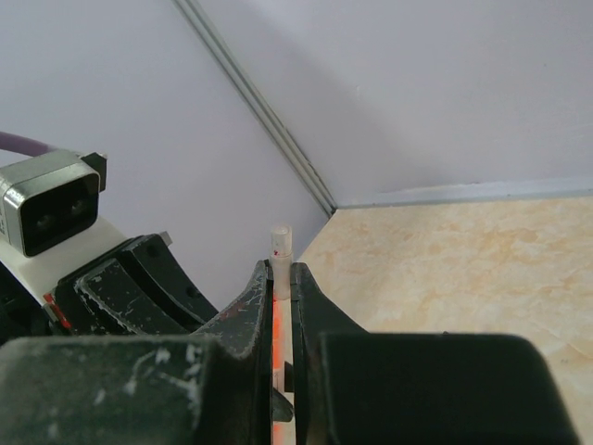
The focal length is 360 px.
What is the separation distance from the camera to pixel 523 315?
431mm

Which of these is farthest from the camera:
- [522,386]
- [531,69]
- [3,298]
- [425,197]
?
[425,197]

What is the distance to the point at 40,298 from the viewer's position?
0.180 m

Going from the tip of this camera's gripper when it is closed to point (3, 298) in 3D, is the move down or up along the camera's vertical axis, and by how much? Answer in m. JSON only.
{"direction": "down", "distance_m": 0.023}

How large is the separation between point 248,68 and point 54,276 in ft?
2.414

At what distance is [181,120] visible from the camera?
0.759 meters

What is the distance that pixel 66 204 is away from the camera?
0.181m

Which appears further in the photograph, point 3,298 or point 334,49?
point 334,49

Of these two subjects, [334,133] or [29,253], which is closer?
[29,253]

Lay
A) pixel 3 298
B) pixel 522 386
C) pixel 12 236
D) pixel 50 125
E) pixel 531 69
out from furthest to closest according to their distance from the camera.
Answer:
1. pixel 50 125
2. pixel 531 69
3. pixel 3 298
4. pixel 12 236
5. pixel 522 386

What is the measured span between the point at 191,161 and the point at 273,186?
0.691 feet

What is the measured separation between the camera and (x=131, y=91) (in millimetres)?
702

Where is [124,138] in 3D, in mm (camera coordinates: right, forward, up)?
(-331, 695, 167)

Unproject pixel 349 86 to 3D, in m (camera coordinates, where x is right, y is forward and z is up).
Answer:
(0.101, 0.688, 0.264)

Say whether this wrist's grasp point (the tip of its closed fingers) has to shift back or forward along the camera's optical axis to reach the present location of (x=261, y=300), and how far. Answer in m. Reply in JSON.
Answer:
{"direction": "back", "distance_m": 0.043}

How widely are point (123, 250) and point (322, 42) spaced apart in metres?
0.587

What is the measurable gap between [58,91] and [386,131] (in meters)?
0.603

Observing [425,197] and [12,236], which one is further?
[425,197]

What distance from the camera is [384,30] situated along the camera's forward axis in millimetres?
567

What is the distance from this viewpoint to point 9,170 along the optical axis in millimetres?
167

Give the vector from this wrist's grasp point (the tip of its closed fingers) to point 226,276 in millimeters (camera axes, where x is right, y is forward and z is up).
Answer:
(-153, 666, -95)

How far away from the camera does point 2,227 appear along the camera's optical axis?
6.99 inches

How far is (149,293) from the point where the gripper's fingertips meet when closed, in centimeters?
9.4

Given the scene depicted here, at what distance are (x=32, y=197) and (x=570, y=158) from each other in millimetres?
644

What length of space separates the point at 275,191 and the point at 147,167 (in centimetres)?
30.3

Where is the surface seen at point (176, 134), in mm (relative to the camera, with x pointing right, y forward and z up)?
(-250, 753, 188)

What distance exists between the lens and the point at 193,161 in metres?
0.774
